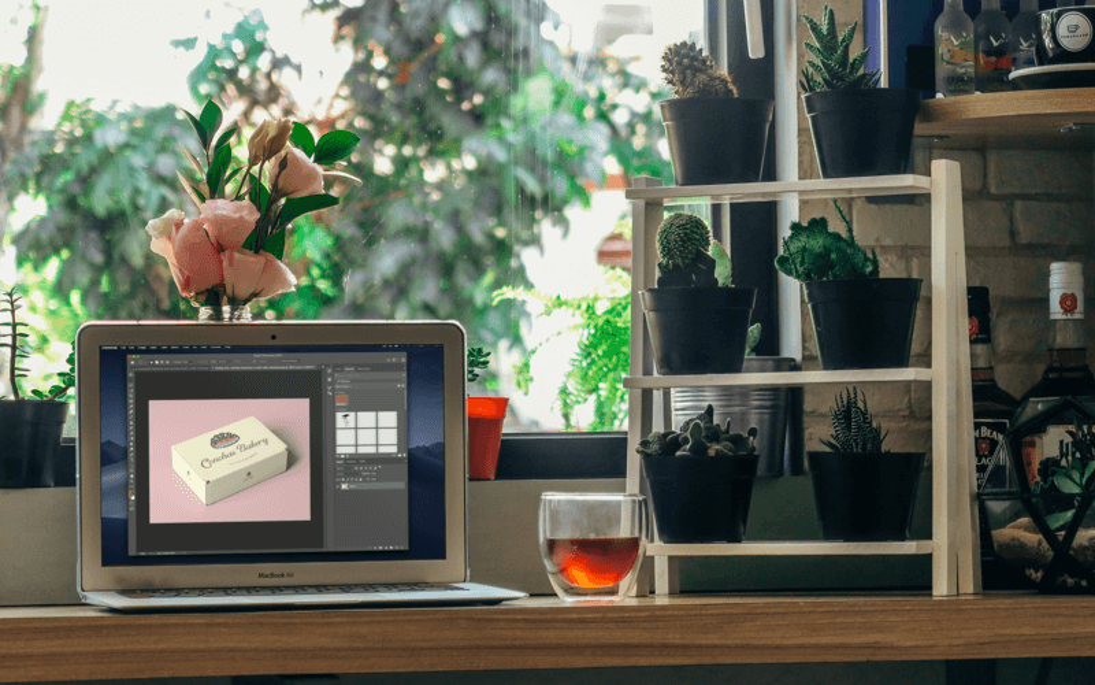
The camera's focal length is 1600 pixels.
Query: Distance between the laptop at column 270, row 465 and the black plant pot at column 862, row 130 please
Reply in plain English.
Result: Straight-line distance, the laptop at column 270, row 465 to the black plant pot at column 862, row 130: 0.58 m.
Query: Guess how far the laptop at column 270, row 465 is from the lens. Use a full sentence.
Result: Seen from the camera, the laptop at column 270, row 465 lies at a depth of 1.36 m.
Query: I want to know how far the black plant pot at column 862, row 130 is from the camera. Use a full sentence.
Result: From the lens, the black plant pot at column 862, row 130 is about 1.36 m away.
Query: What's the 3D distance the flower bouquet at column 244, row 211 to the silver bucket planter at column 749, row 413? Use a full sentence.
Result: In the real scene, the flower bouquet at column 244, row 211 and the silver bucket planter at column 749, row 413 are separated by 0.50 m, point to point.
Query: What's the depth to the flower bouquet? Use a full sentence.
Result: The flower bouquet appears at a camera distance of 1.41 m.
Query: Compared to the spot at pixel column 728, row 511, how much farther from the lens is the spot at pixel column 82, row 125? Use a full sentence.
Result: The camera's distance to the spot at pixel column 82, row 125 is greater than its distance to the spot at pixel column 728, row 511 by 0.23 m.
